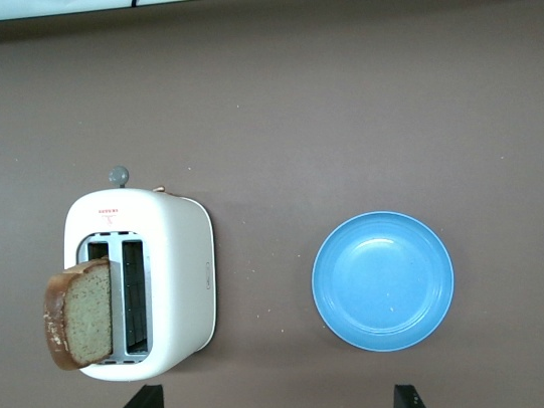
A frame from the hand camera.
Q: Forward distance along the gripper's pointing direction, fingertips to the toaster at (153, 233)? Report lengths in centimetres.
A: 27.9 centimeters
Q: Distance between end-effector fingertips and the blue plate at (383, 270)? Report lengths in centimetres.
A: 42.0 centimeters
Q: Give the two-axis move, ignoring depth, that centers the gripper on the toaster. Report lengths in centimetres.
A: 16.1 centimeters to the left / 5.1 centimeters up
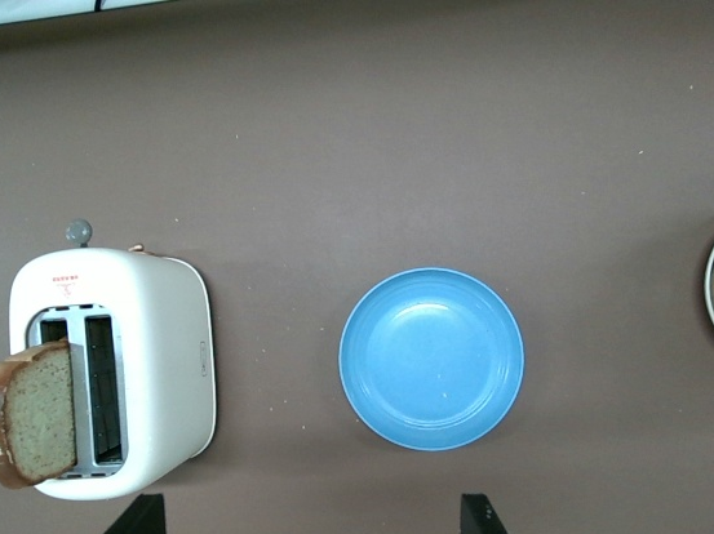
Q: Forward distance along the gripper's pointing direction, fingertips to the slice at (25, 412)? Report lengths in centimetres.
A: 21.3 centimeters
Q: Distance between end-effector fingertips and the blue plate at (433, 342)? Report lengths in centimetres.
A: 40.7 centimeters
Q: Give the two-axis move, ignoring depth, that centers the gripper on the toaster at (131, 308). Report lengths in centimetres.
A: 17.6 centimeters to the left / 4.4 centimeters up
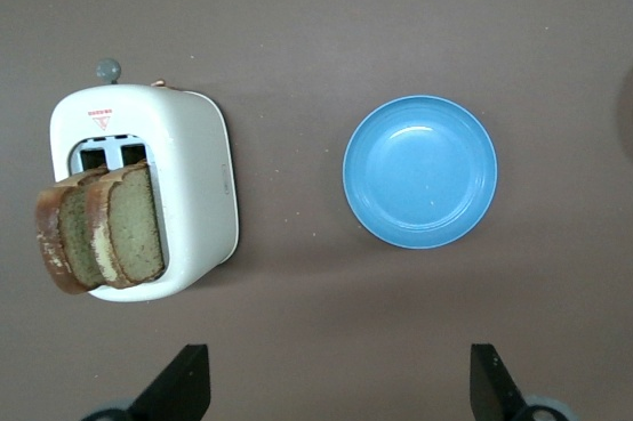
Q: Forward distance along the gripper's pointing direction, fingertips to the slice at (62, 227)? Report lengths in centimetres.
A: 20.9 centimeters
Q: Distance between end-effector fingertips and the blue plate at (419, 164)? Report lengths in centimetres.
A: 43.5 centimeters
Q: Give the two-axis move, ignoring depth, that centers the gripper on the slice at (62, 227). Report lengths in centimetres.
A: 25.1 centimeters to the left / 0.9 centimeters up
